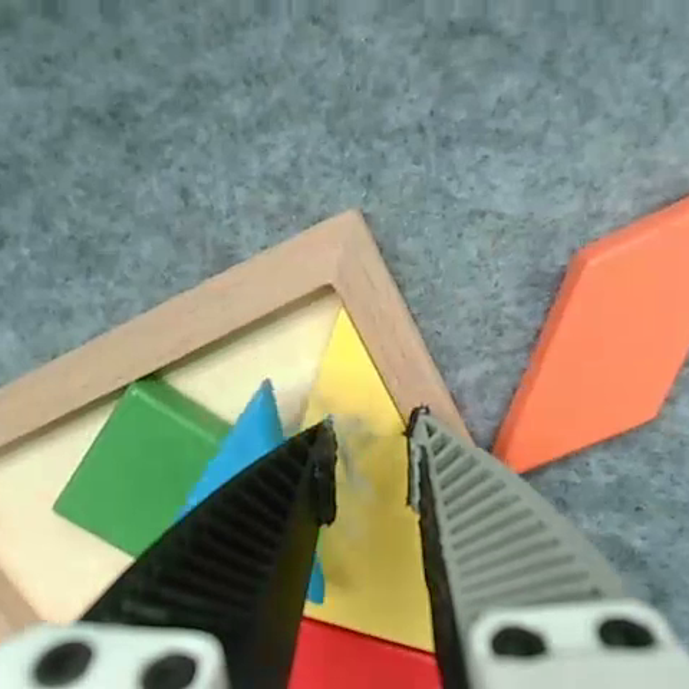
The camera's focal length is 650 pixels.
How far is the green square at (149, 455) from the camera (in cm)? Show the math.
True size: about 3.6 cm
Edge pixels: (99, 536), (186, 396)
Size in the image = sqrt((186 - 99)^2 + (536 - 396)^2) = 165 px
Depth = focal length * true size / size in the image = 650 * 3.6 / 165 = 14.2 cm
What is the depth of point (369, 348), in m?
0.12
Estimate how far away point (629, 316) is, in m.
0.12
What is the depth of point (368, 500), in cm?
13.3
